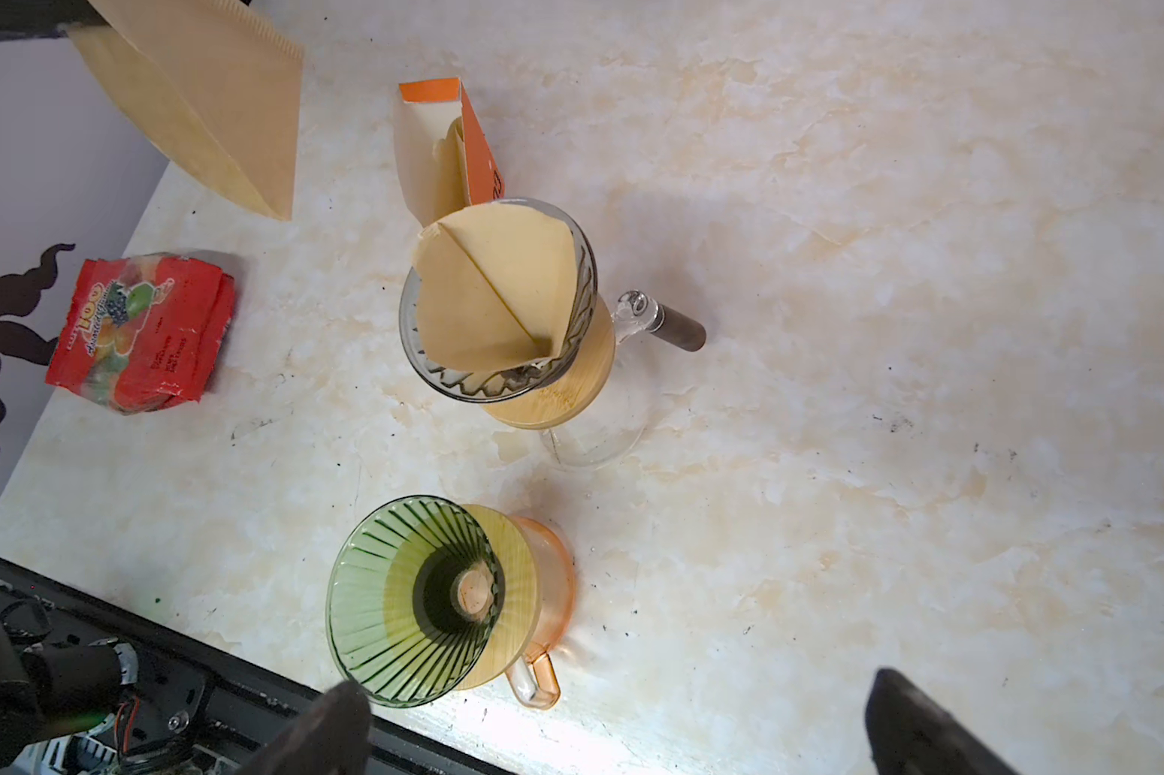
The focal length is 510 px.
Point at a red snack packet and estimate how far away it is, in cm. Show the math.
Location: (152, 306)
Opposite edges: (117, 410), (168, 256)
Apparent size = √((168 - 117)² + (410 - 256)²) = 162 px
True size ≈ 14.9 cm
Distance from the camera = focal length × true size / apparent size = 510 × 14.9 / 162 = 46.9 cm
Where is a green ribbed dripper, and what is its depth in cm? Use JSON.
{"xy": [413, 594], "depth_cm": 30.6}
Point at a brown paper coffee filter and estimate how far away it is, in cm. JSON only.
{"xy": [193, 62], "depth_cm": 22.0}
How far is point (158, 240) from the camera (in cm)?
59.1
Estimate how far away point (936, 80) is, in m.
0.448
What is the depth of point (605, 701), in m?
0.365
